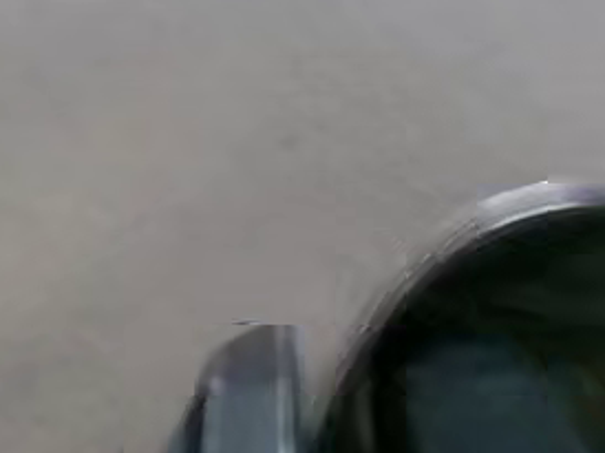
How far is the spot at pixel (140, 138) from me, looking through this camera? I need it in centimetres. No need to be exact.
15 cm.
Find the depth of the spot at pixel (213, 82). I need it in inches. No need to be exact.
6 in.
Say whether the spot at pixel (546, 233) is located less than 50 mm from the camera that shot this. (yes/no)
No.
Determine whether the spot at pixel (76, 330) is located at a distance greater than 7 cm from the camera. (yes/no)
Yes.
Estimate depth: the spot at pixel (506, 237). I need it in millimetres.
107 mm.
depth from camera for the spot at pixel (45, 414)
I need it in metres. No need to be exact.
0.13 m.
